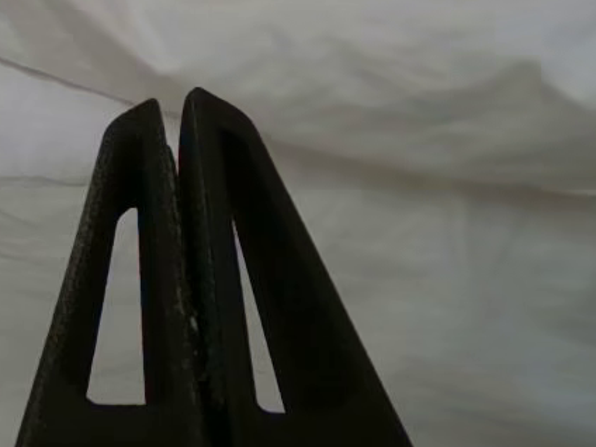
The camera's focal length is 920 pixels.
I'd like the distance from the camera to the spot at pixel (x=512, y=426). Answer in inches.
20

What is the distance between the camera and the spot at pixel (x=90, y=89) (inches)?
16

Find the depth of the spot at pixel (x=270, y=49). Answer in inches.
15

